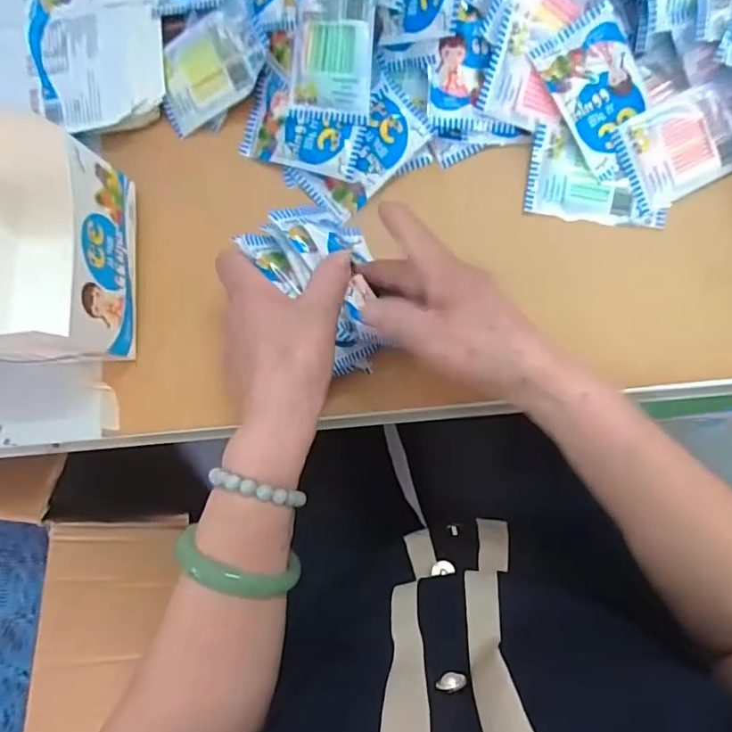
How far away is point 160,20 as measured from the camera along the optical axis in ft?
1.55

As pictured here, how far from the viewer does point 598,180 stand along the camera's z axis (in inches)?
15.39

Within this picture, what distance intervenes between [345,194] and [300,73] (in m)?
0.09

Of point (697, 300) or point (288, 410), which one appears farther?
point (697, 300)

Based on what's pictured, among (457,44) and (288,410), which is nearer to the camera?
(288,410)

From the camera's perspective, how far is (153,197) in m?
0.45

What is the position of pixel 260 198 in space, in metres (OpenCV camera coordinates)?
(-0.088, -0.141, 0.484)

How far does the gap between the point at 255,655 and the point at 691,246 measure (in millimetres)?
455

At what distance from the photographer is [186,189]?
1.493ft

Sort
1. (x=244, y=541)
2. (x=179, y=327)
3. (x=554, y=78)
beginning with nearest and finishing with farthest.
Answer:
(x=244, y=541) < (x=554, y=78) < (x=179, y=327)

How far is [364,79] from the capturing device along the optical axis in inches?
15.95

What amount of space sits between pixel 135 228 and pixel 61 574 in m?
0.33

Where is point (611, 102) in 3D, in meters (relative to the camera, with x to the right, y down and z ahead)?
(0.180, -0.188, 0.385)

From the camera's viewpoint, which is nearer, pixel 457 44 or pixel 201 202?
pixel 457 44

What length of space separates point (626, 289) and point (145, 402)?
1.409ft

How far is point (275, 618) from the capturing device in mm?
315

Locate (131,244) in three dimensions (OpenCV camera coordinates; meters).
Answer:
(-0.176, -0.088, 0.431)

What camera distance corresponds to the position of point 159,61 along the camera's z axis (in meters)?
0.46

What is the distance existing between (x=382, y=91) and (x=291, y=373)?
0.24 metres

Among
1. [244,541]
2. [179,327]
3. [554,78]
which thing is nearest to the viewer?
[244,541]

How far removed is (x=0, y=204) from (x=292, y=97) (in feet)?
0.77

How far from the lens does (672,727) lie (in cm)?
20.7

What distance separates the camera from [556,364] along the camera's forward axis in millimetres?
269
